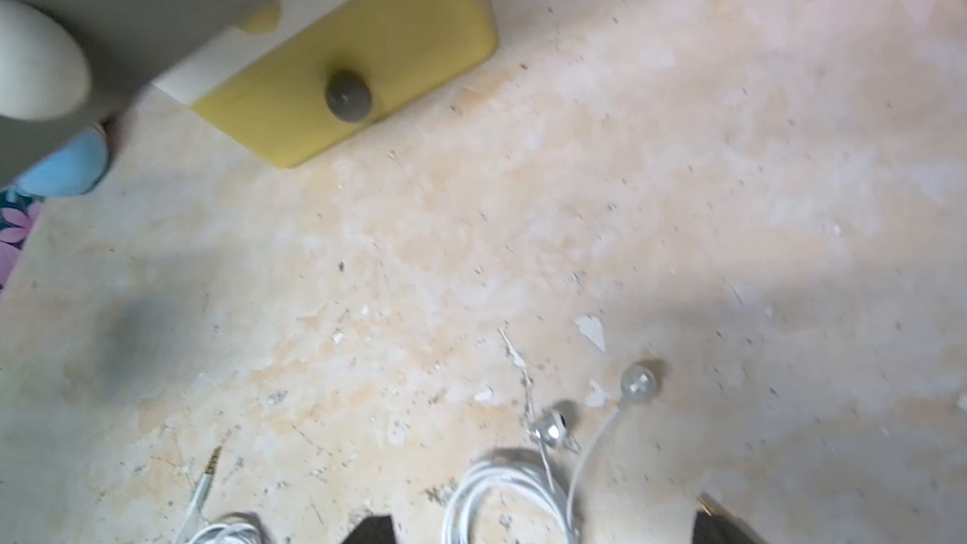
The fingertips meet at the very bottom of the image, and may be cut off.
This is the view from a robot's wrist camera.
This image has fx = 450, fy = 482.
Question: How far does the TCP still need to travel forward to reach the level of the white knob? A rough figure will do.
Answer: Approx. 7 cm

Question: The white knob is on the left or the right of the end effector?
Answer: Left

Question: vertical offset of the white knob from the tool axis in the end effector's frame? A rough figure will do.
Answer: Up by 9 cm

